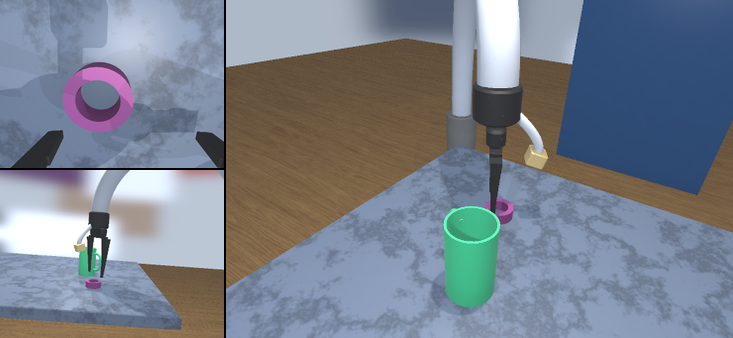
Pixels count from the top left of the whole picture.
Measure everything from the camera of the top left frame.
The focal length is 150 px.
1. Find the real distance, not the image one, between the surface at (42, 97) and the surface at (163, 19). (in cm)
11.3 cm
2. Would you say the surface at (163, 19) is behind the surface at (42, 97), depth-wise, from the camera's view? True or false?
false
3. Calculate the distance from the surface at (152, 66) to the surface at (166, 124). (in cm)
5.4 cm
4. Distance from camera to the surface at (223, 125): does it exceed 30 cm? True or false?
false
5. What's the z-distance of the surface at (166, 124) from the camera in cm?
12.9 cm
